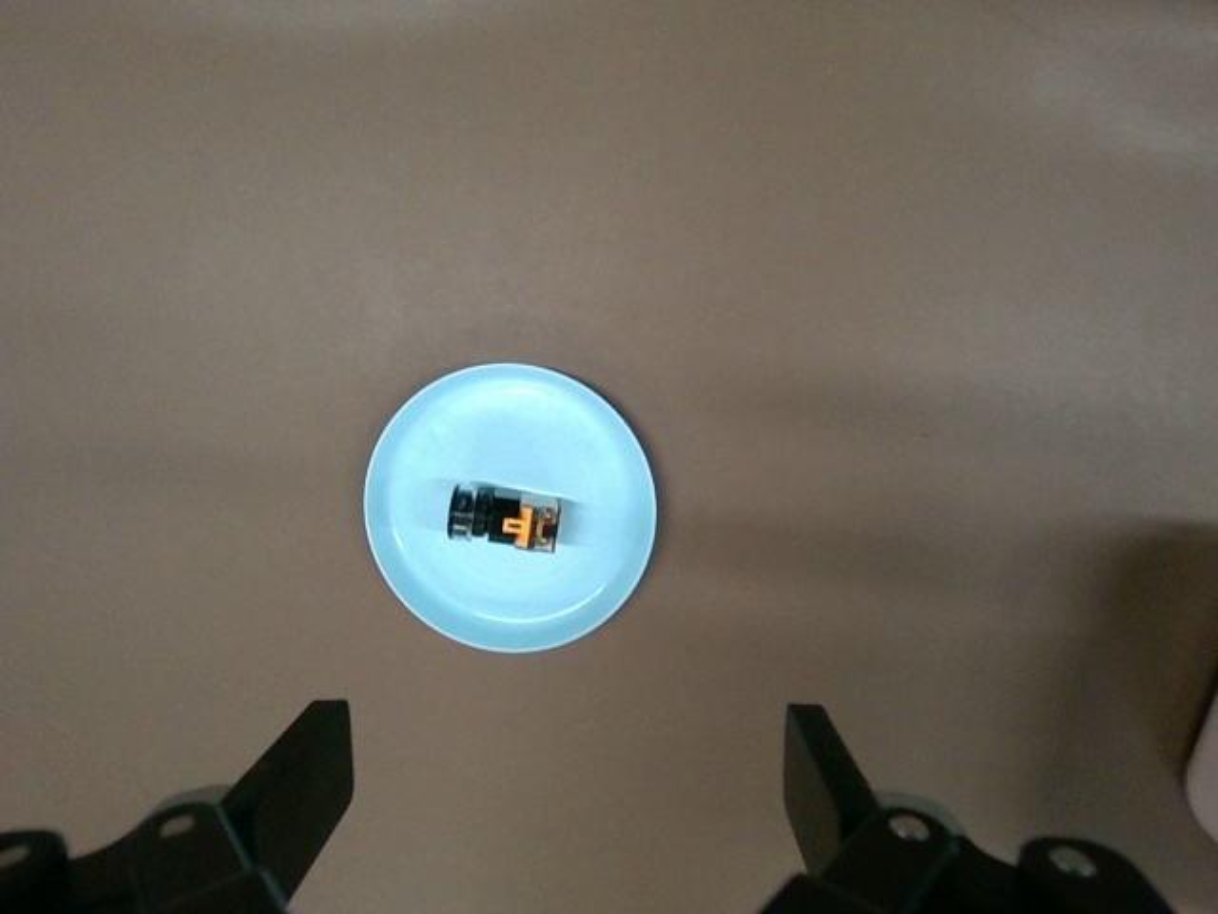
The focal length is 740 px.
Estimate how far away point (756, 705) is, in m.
0.493
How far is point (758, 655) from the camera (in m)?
0.488
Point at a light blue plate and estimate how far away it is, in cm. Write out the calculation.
Pixel: (518, 427)
Opposite edges: (366, 507), (655, 507)
Span in pixels = 655 - 366 = 289 px
Physical span ≈ 18.4 cm
Depth = focal length * physical span / span in pixels = 740 * 18.4 / 289 = 47.1 cm
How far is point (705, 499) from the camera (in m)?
0.474
